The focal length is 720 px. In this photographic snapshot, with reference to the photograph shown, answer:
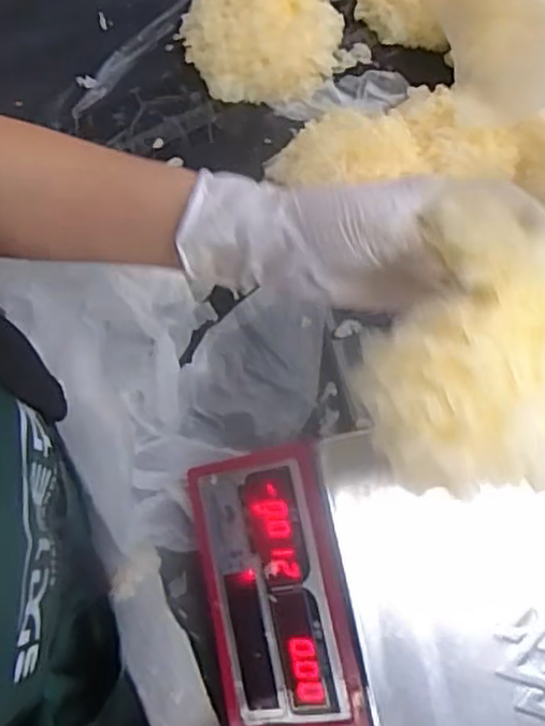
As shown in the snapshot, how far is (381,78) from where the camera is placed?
0.623 metres

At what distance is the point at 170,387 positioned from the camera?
52.9cm

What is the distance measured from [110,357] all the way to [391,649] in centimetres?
26.8

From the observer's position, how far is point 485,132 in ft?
1.752

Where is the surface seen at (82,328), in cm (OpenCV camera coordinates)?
(-14.3, -2.9, 53.5)

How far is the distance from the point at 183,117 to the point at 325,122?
127 millimetres

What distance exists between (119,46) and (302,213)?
14.84 inches

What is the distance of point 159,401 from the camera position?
529 mm

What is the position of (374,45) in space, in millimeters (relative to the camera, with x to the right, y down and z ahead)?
(92, -294, 637)

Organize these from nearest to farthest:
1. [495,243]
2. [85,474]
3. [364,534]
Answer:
[495,243], [364,534], [85,474]

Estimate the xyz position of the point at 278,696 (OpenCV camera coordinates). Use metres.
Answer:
(0.002, 0.209, 0.496)

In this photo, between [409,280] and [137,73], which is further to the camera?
[137,73]

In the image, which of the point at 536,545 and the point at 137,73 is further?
the point at 137,73

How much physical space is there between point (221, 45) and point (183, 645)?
1.548ft

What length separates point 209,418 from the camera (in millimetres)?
561

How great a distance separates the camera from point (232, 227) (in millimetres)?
356

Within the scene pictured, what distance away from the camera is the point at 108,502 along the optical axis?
0.535 metres

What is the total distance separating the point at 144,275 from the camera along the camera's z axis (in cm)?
53.7

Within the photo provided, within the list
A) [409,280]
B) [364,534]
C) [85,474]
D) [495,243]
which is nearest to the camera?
[495,243]

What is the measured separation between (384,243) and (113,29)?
1.418 ft

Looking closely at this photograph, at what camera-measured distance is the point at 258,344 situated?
578mm

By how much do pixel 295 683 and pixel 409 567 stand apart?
0.351 feet

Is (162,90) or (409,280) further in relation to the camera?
(162,90)
